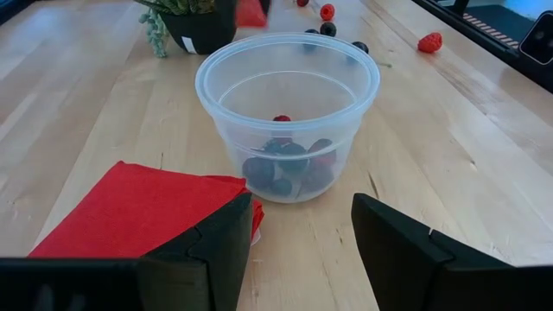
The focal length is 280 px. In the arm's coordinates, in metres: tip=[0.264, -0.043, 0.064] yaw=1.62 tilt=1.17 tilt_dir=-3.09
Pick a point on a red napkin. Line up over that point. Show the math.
Red napkin: at (138, 207)
Where the gripper would land: (300, 288)
Offset right in the image ≈ -0.094 m
Offset up in the image ≈ 0.034 m
Image right, in the arm's axes = (cos(yaw), sin(yaw)) = (cos(1.62), sin(1.62)) = (-0.049, 0.999)
Image up, in the arm's axes = (-sin(yaw), cos(yaw)) = (-0.999, -0.049)
Move = offset right · image right + offset up · image up = -0.094 · (-0.049, 0.999) + 0.034 · (-0.999, -0.049) = (-0.029, -0.096) m
Goal = tip + move = (0.264, -0.043) + (-0.029, -0.096) = (0.235, -0.139) m
Distance to move = √((-0.029)² + (-0.096)²) = 0.100 m
Lined up before the move (within 0.02 m)? 0.100 ≥ 0.02, so no
